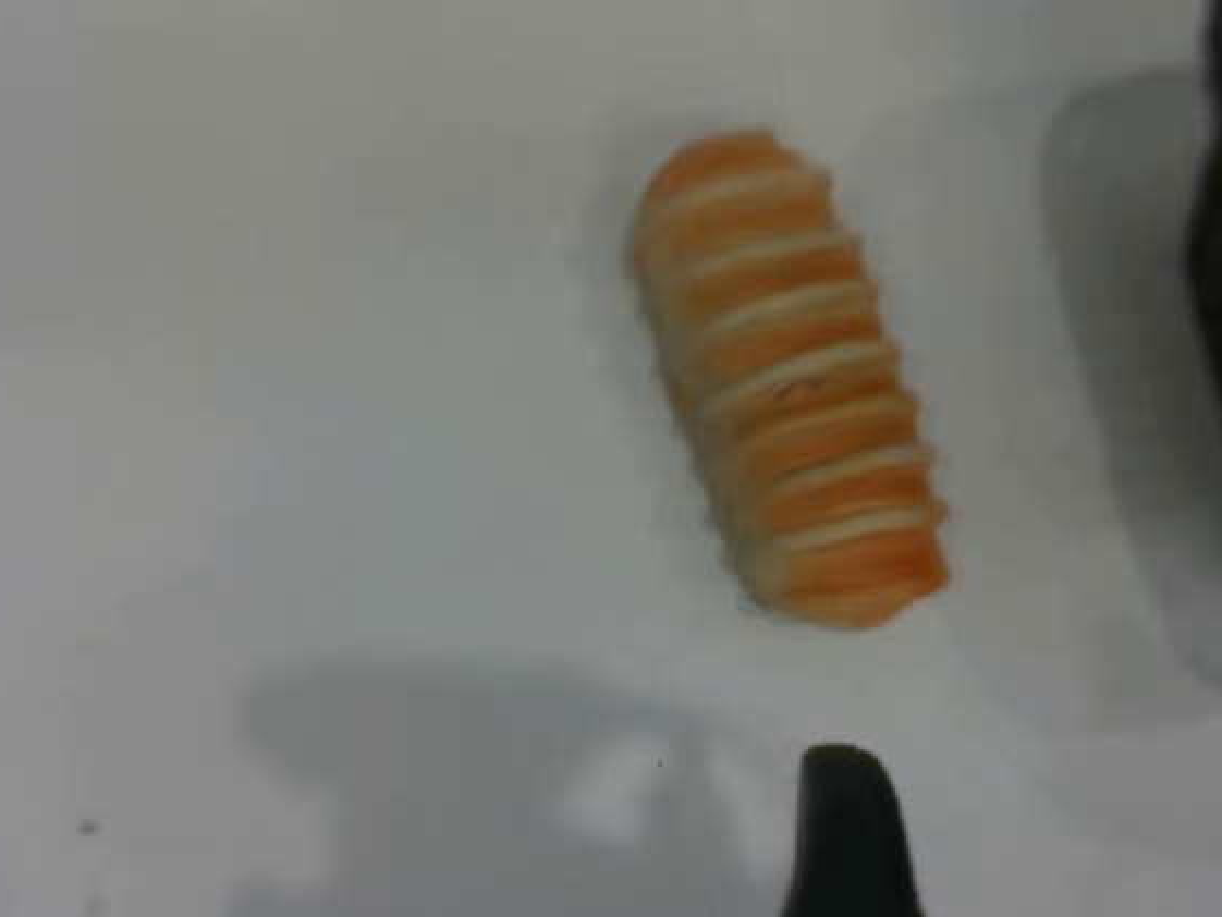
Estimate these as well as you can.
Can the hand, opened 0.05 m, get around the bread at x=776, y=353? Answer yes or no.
no

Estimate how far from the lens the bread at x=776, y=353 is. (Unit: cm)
It's 36.4 cm away.

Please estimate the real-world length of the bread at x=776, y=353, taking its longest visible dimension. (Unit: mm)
close to 144 mm

